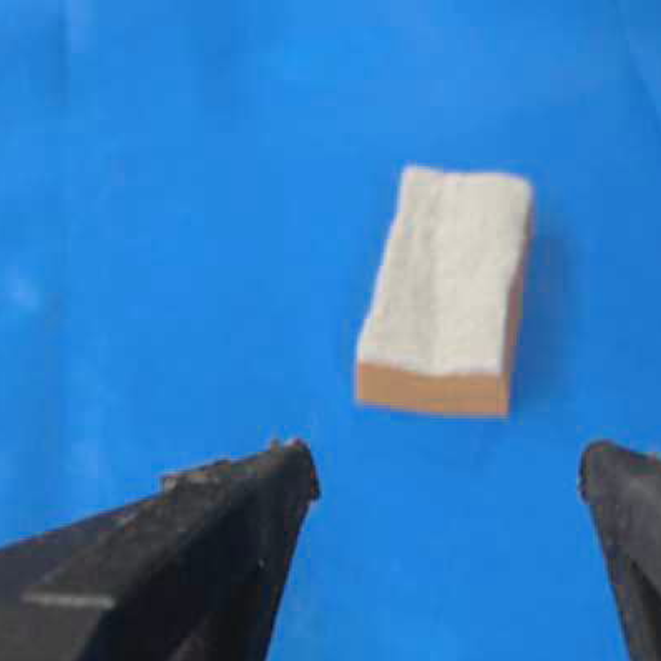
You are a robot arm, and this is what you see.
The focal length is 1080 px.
Depth of the sponge at x=444, y=314 from the viewer? 414 millimetres
Can the hand, opened 100 millimetres, get around the sponge at x=444, y=314? (yes/no) yes
